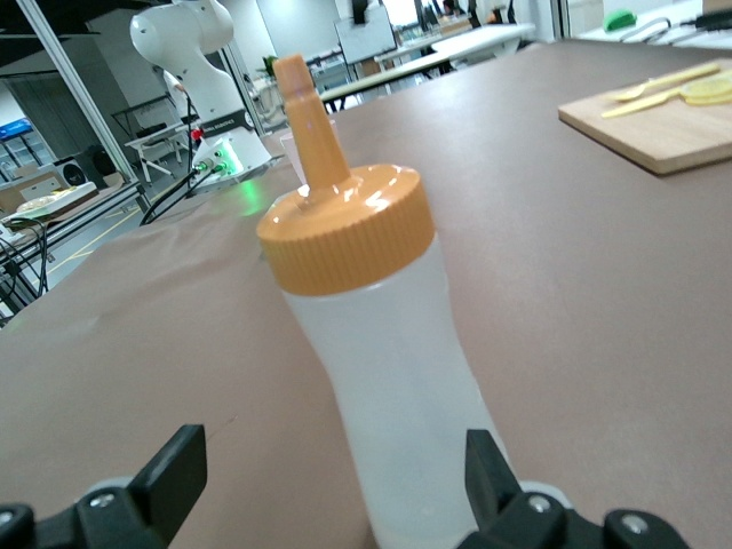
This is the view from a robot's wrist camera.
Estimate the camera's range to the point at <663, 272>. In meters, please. 0.302 meters
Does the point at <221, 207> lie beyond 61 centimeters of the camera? yep
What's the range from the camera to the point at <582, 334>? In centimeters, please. 27.5 centimeters
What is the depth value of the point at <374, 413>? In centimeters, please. 14.5 centimeters
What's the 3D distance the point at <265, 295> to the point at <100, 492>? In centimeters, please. 36.7 centimeters
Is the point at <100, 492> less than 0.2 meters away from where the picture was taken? yep
